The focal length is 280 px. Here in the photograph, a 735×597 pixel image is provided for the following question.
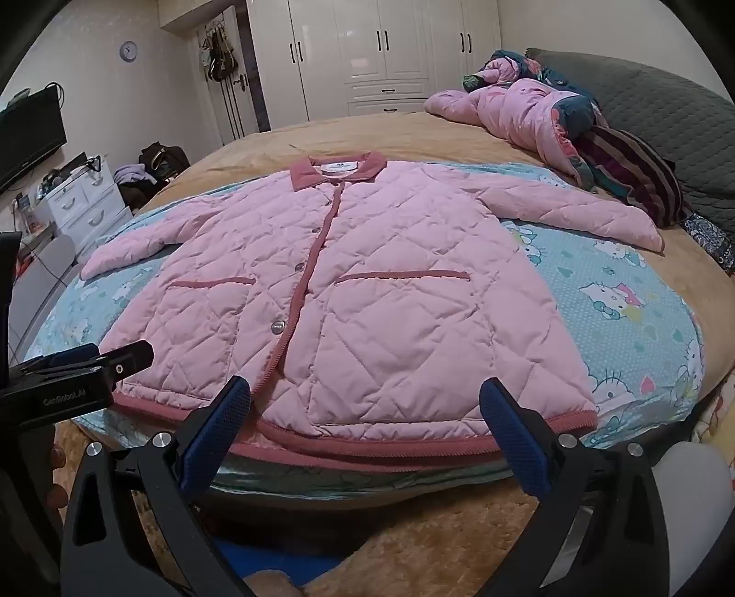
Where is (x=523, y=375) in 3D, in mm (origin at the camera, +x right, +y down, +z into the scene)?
(125, 58, 191)

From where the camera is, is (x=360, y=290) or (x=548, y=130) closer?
(x=360, y=290)

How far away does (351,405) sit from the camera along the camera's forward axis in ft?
0.667

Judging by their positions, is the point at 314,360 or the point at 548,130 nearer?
the point at 314,360

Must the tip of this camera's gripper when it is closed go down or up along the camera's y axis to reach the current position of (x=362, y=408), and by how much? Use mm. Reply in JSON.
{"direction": "down", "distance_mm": 43}

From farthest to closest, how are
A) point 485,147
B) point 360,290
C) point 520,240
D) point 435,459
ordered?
1. point 485,147
2. point 520,240
3. point 360,290
4. point 435,459

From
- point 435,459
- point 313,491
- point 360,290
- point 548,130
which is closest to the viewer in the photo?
point 435,459

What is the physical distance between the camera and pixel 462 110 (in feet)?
3.850

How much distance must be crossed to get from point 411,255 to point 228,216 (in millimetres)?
406

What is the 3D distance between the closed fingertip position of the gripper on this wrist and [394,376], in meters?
0.086

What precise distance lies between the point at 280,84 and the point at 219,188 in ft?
7.315

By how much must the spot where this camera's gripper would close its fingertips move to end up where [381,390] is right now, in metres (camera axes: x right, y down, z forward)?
(0.011, 0.031, 0.076)

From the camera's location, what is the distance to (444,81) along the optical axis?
6.761ft

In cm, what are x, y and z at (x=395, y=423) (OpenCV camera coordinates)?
(2.2, 9.0, 19.4)

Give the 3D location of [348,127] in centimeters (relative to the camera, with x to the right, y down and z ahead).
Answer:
(-8.4, -88.7, 124.4)

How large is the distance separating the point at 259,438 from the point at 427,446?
138 millimetres

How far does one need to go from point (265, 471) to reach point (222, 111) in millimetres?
3749

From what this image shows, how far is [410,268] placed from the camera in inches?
12.20

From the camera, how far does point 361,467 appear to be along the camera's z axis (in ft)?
0.613

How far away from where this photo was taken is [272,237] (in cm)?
42.8

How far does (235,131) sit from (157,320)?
3.423 metres

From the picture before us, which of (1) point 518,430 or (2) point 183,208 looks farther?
(2) point 183,208

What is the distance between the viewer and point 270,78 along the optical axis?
1.986 metres

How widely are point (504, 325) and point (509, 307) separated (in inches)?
1.05

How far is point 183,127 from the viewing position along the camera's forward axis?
221.7 cm

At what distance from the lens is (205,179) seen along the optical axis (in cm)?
88.7

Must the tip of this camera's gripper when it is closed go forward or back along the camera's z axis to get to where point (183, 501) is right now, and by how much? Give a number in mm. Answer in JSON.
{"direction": "back", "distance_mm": 86}
